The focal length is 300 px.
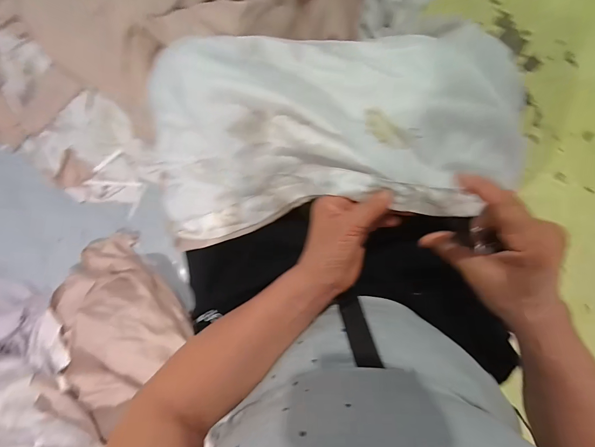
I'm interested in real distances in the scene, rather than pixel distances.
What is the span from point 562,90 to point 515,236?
2.606 feet

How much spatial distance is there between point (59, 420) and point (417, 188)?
0.937 metres

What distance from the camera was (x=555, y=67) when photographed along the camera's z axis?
726mm

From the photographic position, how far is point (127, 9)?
62.6cm

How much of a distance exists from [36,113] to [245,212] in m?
0.788

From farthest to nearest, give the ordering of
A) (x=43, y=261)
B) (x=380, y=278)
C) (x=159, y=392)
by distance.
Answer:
(x=43, y=261) > (x=380, y=278) > (x=159, y=392)

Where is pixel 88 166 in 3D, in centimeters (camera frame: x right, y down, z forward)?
(-53.8, -14.8, 77.9)

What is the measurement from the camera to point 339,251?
27.9 centimetres

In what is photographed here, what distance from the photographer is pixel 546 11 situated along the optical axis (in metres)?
0.696

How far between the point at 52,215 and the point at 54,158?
0.172 m

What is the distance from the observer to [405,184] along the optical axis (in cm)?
28.6

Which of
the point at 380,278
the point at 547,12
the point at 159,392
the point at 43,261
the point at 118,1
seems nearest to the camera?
the point at 159,392

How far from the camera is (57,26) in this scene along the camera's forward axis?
0.675m

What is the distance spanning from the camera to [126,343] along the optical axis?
2.406 ft

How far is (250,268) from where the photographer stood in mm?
352

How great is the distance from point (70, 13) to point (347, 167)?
748 millimetres

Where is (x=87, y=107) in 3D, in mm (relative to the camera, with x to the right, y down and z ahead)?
(-517, -285, 745)

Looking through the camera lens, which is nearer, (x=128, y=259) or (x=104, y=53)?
(x=104, y=53)

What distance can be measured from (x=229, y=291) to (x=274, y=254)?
66mm

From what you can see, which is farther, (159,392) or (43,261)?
(43,261)

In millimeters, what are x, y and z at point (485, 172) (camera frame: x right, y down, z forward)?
(191, -52, 306)

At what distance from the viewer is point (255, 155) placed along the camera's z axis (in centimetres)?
31.7

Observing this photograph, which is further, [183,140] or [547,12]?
[547,12]
